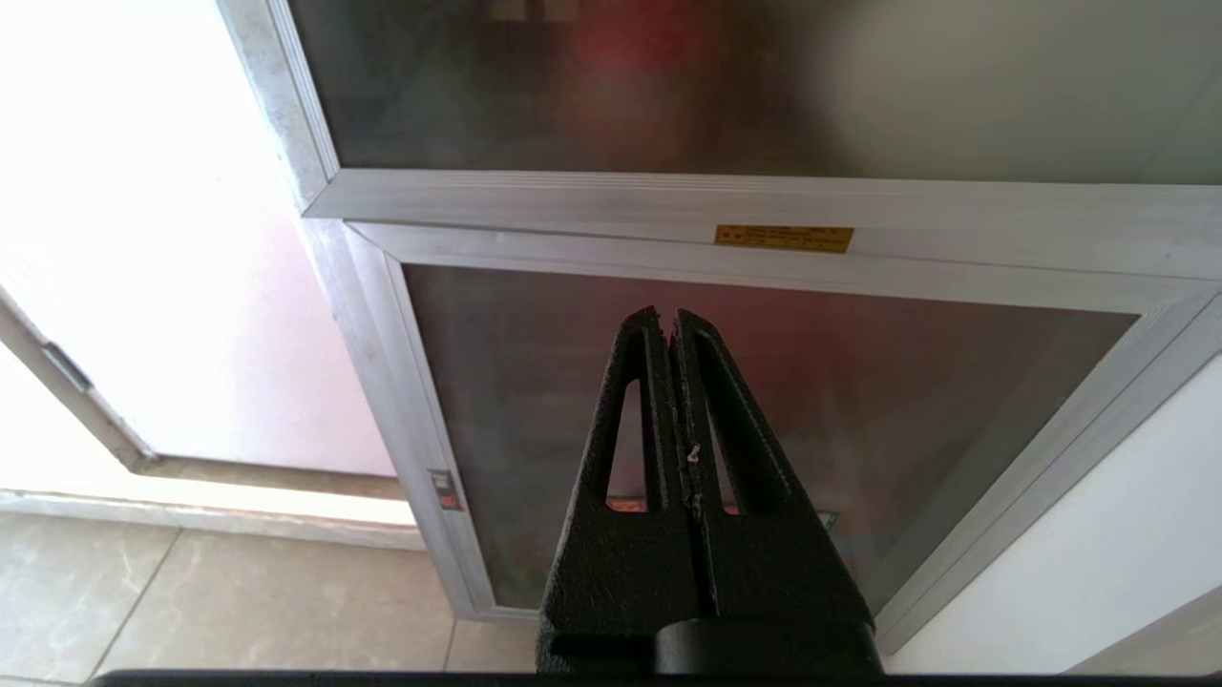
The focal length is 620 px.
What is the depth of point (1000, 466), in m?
0.581
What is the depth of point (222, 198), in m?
0.696
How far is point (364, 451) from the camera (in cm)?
105.2
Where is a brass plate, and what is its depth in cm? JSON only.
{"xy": [784, 237], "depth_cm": 40.9}
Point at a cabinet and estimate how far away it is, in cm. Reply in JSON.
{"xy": [765, 204], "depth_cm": 39.4}
